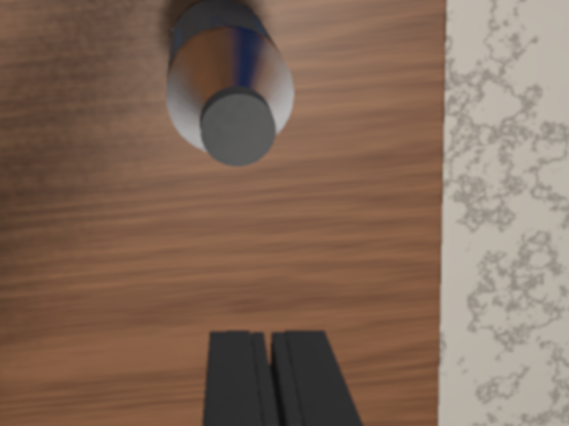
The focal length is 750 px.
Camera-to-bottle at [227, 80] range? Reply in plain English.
From where the picture was taken, the bottle at [227, 80] is about 12.1 inches away.

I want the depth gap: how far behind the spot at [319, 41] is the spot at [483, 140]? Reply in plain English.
With the spot at [319, 41] set to zero depth, the spot at [483, 140] sits at 28.8 inches.

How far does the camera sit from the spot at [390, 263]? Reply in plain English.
In this image, the depth of the spot at [390, 263] is roughly 20.9 inches.

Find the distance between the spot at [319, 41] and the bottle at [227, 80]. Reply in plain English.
The straight-line distance between the spot at [319, 41] and the bottle at [227, 80] is 6.6 inches.

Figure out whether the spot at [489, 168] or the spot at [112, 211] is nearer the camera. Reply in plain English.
Out of the spot at [112, 211] and the spot at [489, 168], closest to the camera is the spot at [112, 211].

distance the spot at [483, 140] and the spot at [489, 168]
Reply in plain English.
A string stretched from the spot at [483, 140] to the spot at [489, 168] would measure 2.0 inches.

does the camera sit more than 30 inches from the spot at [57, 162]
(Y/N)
N

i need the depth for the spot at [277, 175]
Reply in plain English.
The z-distance from the camera to the spot at [277, 175] is 19.4 inches.

